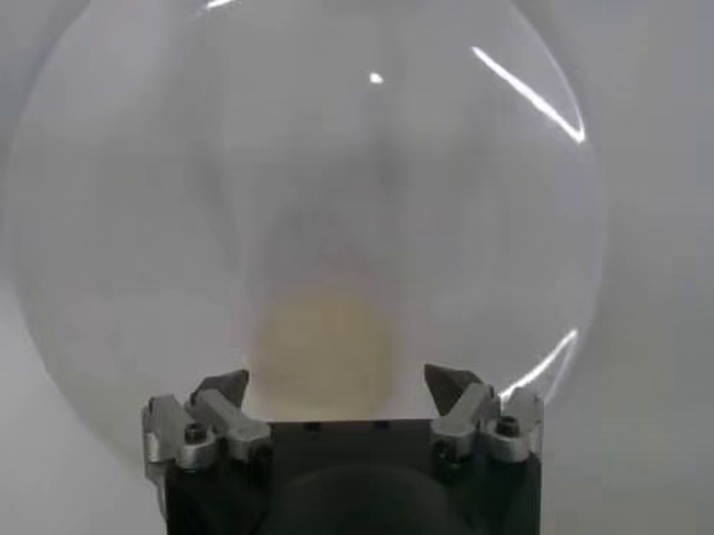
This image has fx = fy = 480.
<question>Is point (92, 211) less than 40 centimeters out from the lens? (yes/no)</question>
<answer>yes</answer>
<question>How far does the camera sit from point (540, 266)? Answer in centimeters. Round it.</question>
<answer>around 29 centimeters</answer>
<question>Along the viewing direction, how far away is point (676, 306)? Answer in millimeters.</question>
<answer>around 315 millimeters</answer>
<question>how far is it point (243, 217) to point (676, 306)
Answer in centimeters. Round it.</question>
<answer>around 28 centimeters</answer>
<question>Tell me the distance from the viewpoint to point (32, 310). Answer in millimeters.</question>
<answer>around 233 millimeters</answer>
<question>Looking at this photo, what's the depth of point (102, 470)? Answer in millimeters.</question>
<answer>around 254 millimeters</answer>
